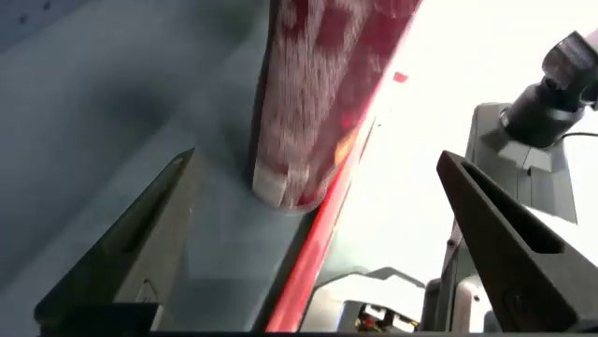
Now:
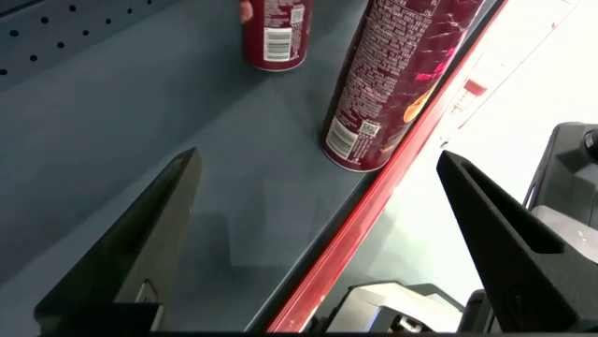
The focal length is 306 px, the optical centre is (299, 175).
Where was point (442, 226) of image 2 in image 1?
[389, 206]
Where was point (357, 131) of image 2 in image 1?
[285, 179]
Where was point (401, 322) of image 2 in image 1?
[366, 310]
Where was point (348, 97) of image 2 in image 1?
[267, 146]
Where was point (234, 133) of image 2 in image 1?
[140, 198]
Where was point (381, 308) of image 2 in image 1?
[346, 303]
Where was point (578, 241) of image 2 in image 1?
hidden
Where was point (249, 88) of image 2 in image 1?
[153, 134]
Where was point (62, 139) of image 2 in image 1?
out of view
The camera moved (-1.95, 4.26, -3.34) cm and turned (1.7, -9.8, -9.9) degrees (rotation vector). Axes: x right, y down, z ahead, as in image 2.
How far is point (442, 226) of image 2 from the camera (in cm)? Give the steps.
In image 1: (389, 206)
Lens distortion: small
With the camera's turn undone = (389, 206) rotated by (-1.7, 9.8, 9.9) degrees = (442, 238)
Shift in y = 238 - 226 = 12 px
Pixels from centre = 238 - 175 = 63 px
Depth = (focal length * move down - pixels from centre * move ahead) / shift = (306 * 4.26 - 63 * (-3.34)) / 12 = (1303.56 - (-210.42)) / 12 = 1513.98 / 12 = 126.2 cm
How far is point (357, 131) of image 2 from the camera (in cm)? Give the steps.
In image 1: (285, 179)
Lens distortion: small
With the camera's turn undone = (285, 179) rotated by (-1.7, 9.8, 9.9) degrees = (336, 190)
Shift in y = 190 - 131 = 59 px
Pixels from centre = 190 - 175 = 15 px
Depth = (focal length * move down - pixels from centre * move ahead) / shift = (306 * 4.26 - 15 * (-3.34)) / 59 = (1303.56 - (-50.1)) / 59 = 1353.66 / 59 = 22.9 cm
